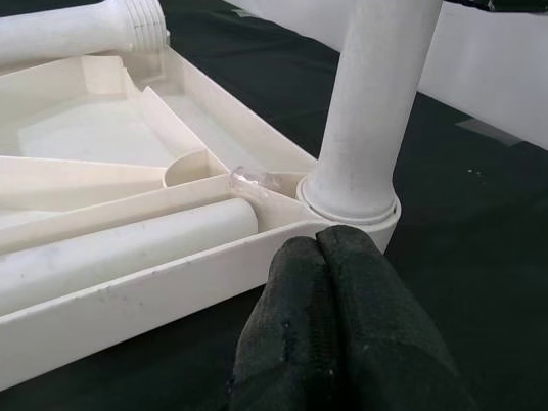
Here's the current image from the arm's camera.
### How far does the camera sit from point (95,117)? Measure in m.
That's 0.350 m.

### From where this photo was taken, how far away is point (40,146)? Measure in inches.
12.2 in or so.

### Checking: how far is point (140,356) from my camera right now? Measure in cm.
Around 19.0 cm.

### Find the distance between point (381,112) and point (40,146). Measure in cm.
The distance is about 24.9 cm.

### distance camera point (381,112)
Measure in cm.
Approximately 18.5 cm.

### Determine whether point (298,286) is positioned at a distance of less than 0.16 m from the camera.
Yes

